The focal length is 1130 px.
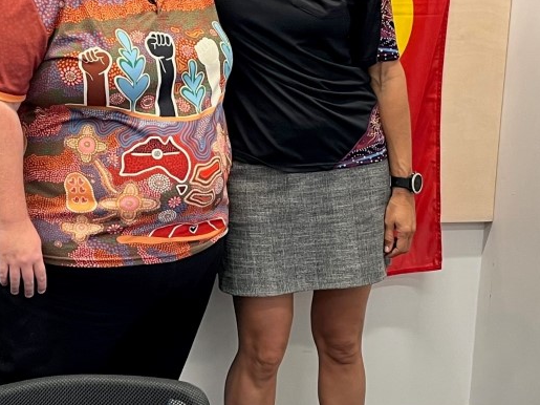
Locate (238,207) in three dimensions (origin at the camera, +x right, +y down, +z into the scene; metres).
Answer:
(-0.07, 0.01, 2.49)

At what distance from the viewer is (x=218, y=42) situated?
2218 mm

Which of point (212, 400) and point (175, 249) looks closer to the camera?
point (175, 249)

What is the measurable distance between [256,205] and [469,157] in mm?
824

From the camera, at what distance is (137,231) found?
2150 millimetres

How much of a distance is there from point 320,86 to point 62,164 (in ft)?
2.02

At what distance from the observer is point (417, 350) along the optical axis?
10.6 ft

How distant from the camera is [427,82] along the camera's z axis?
2.95m

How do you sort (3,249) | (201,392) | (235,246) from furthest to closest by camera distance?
(235,246) → (3,249) → (201,392)

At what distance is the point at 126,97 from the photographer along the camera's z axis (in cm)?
206

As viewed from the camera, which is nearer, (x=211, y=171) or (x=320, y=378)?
(x=211, y=171)

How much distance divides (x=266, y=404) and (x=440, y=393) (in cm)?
74

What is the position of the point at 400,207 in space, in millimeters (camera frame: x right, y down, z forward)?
(298, 9, 2638)

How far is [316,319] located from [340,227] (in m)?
0.33

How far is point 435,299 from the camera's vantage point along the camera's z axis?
321cm

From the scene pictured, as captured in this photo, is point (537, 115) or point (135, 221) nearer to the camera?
point (135, 221)

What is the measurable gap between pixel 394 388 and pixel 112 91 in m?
1.52

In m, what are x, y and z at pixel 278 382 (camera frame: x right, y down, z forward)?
(0.02, 0.49, 3.13)

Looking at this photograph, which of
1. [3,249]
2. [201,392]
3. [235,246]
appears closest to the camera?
[201,392]

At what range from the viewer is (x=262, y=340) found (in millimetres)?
2634

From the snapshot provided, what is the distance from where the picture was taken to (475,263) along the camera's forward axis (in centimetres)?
322

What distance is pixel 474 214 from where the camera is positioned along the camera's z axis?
3.12m

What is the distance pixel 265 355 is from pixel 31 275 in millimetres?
729
